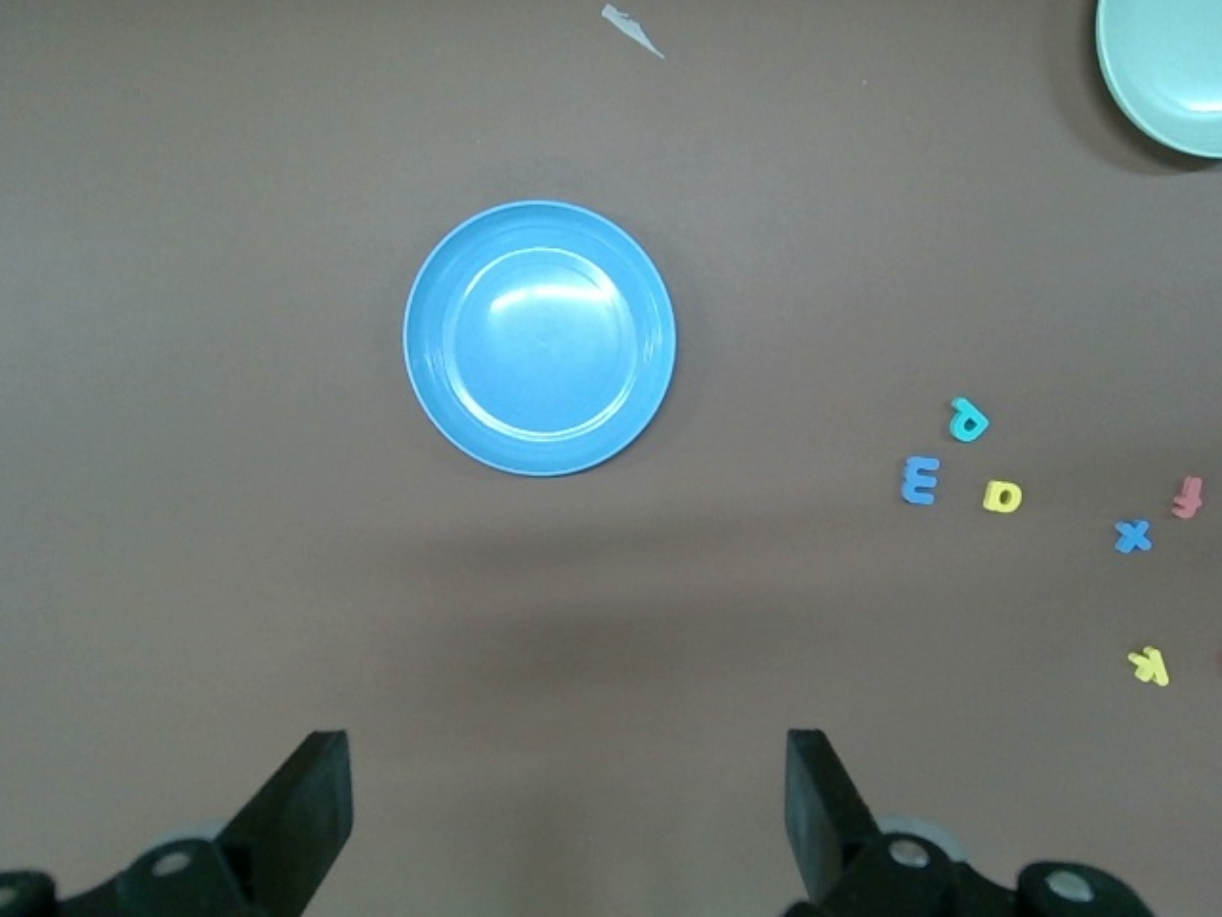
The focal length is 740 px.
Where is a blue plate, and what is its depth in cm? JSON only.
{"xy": [541, 319], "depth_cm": 55.1}
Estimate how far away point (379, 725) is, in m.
0.600
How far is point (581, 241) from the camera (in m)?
0.538
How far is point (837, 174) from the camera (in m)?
0.544
